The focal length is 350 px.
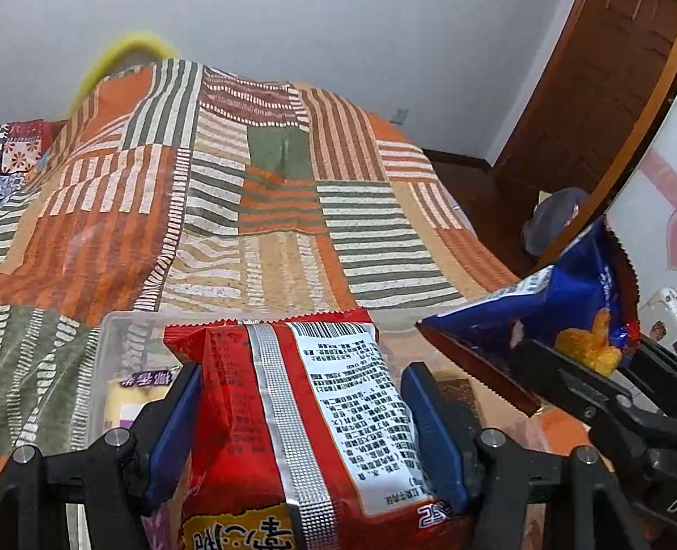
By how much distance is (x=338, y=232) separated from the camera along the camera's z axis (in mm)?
457

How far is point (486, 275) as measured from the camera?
416mm

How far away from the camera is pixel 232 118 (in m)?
0.49

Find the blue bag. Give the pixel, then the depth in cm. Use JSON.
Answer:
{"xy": [567, 309], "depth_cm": 10.9}

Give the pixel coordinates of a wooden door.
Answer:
(607, 54)

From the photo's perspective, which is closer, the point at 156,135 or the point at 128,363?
the point at 128,363

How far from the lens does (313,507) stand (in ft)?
0.22

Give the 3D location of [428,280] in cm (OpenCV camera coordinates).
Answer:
(10.7, 0.6, 40.6)

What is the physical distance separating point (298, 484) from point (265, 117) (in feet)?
1.87

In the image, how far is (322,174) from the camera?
52.7cm

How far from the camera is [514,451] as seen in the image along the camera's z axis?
6.9 centimetres

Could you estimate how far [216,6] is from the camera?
94.5cm

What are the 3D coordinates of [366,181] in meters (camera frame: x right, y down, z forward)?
(0.046, -0.148, 0.539)

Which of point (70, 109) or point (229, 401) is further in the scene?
point (70, 109)

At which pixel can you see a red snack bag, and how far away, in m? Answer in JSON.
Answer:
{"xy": [307, 457], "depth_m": 0.079}

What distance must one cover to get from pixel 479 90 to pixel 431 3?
65.5 cm

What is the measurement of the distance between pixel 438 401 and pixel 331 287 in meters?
0.29

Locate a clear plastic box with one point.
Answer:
(111, 360)

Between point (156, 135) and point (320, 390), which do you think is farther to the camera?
point (156, 135)

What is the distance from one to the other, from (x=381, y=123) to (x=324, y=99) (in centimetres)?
12.2

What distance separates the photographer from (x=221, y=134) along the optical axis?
456 millimetres
